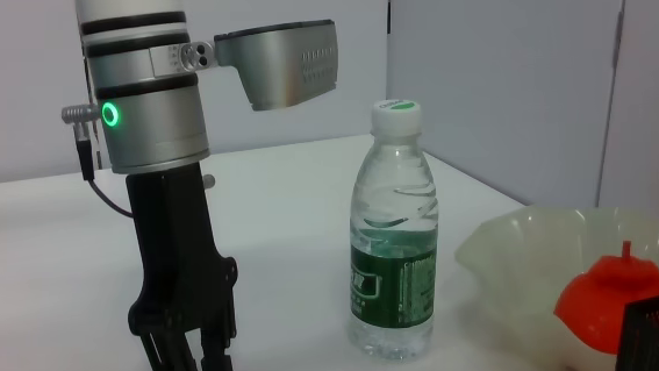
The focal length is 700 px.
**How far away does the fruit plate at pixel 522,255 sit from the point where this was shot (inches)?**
From the viewpoint of this photo, the fruit plate at pixel 522,255 is 22.8 in away.

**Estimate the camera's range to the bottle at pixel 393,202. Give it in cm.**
The estimated depth of the bottle at pixel 393,202 from the camera is 45.9 cm.

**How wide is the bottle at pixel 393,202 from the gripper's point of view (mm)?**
The bottle at pixel 393,202 is roughly 59 mm across.

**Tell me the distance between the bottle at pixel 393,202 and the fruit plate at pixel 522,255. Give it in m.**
The direct distance between the bottle at pixel 393,202 and the fruit plate at pixel 522,255 works out to 0.175 m.

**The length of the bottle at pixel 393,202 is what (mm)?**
At its longest, the bottle at pixel 393,202 measures roughly 181 mm.

